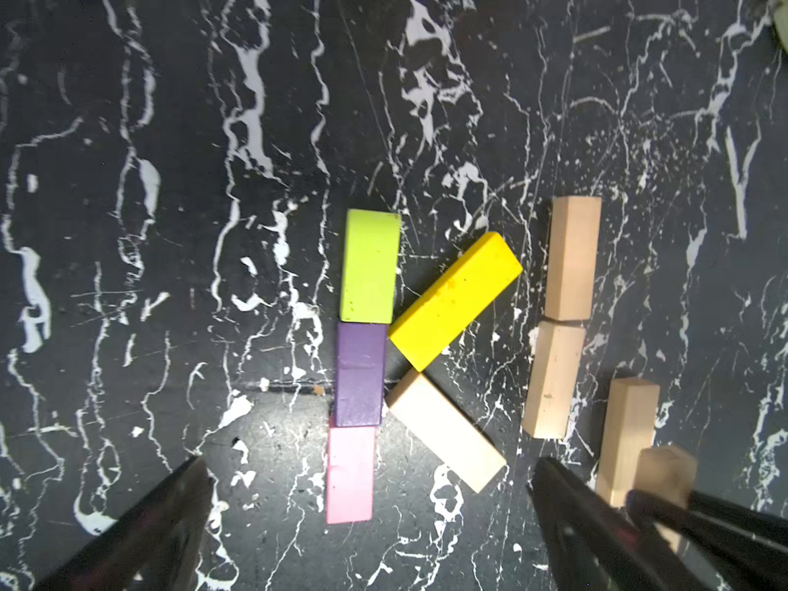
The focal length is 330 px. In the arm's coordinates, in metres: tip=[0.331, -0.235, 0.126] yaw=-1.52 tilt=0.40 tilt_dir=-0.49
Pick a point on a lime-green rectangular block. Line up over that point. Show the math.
Lime-green rectangular block: at (374, 228)
Where the gripper would land: (339, 358)
Offset right in the image ≈ 0.021 m
Offset up in the image ≈ 0.071 m
Image right, in the arm's axes = (cos(yaw), sin(yaw)) = (cos(-1.52), sin(-1.52)) = (0.051, -0.999)
Image up, in the arm's axes = (-sin(yaw), cos(yaw)) = (0.999, 0.051)
Move = offset right · image right + offset up · image up = 0.021 · (0.051, -0.999) + 0.071 · (0.999, 0.051) = (0.072, -0.017) m
Goal = tip + move = (0.331, -0.235) + (0.072, -0.017) = (0.403, -0.252) m
Length of the move = √(0.072² + (-0.017)²) = 0.074 m
Lined up already (within 0.02 m)? 0.074 ≥ 0.02, so no
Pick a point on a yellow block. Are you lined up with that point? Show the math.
Yellow block: at (479, 276)
Where the gripper would land: (339, 358)
Offset right in the image ≈ 0.086 m
Offset up in the image ≈ 0.045 m
Image right, in the arm's axes = (cos(yaw), sin(yaw)) = (cos(-1.52), sin(-1.52)) = (0.051, -0.999)
Image up, in the arm's axes = (-sin(yaw), cos(yaw)) = (0.999, 0.051)
Move = offset right · image right + offset up · image up = 0.086 · (0.051, -0.999) + 0.045 · (0.999, 0.051) = (0.049, -0.084) m
Goal = tip + move = (0.331, -0.235) + (0.049, -0.084) = (0.380, -0.319) m
Length of the move = √(0.049² + (-0.084)²) = 0.097 m
Lined up (within 0.02 m)? 0.097 ≥ 0.02, so no
